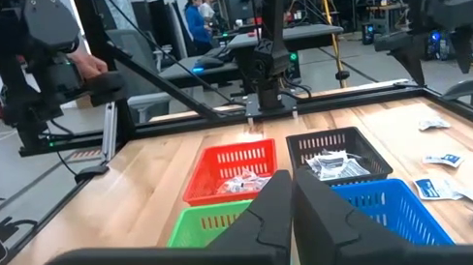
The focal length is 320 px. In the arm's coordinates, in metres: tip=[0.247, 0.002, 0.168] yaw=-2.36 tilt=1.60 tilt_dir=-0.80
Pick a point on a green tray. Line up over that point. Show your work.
Green tray: pixel (204, 221)
Spot straight below the gripper: below the image
Offset right in the image ~ -0.096 m
Offset up in the image ~ 0.191 m
Image right, in the arm's axes = (cos(yaw), sin(yaw)) = (cos(-2.36), sin(-2.36)) = (-0.710, -0.704)
Image up, in the arm's axes = (-sin(yaw), cos(yaw)) = (0.704, -0.710)
Move = offset right * image right + offset up * image up = -0.096 * (-0.710, -0.704) + 0.191 * (0.704, -0.710) = (0.203, -0.068) m
New position = tip + move = (0.247, 0.002) + (0.203, -0.068) = (0.450, -0.066) m
Length of the move = sqrt(0.203**2 + (-0.068)**2) = 0.214 m
Lined up already (within 0.02 m)? 0.214 >= 0.02, so no
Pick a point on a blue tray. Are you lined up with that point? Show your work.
Blue tray: pixel (385, 198)
Spot straight below the gripper: below the image
Offset right in the image ~ 0.099 m
Offset up in the image ~ 0.192 m
Image right, in the arm's axes = (cos(yaw), sin(yaw)) = (cos(-2.36), sin(-2.36)) = (-0.710, -0.704)
Image up, in the arm's axes = (-sin(yaw), cos(yaw)) = (0.704, -0.710)
Move = offset right * image right + offset up * image up = 0.099 * (-0.710, -0.704) + 0.192 * (0.704, -0.710) = (0.065, -0.206) m
New position = tip + move = (0.247, 0.002) + (0.065, -0.206) = (0.312, -0.204) m
Length of the move = sqrt(0.065**2 + (-0.206)**2) = 0.216 m
Lined up (within 0.02 m)? 0.216 >= 0.02, so no
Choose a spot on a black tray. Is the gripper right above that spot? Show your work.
Black tray: pixel (344, 139)
Spot straight below the gripper: below the image
Offset right in the image ~ 0.096 m
Offset up in the image ~ 0.356 m
Image right, in the arm's axes = (cos(yaw), sin(yaw)) = (cos(-2.36), sin(-2.36)) = (-0.710, -0.704)
Image up, in the arm's axes = (-sin(yaw), cos(yaw)) = (0.704, -0.710)
Move = offset right * image right + offset up * image up = 0.096 * (-0.710, -0.704) + 0.356 * (0.704, -0.710) = (0.182, -0.320) m
New position = tip + move = (0.247, 0.002) + (0.182, -0.320) = (0.429, -0.318) m
Length of the move = sqrt(0.182**2 + (-0.320)**2) = 0.368 m
Lined up (within 0.02 m)? 0.368 >= 0.02, so no
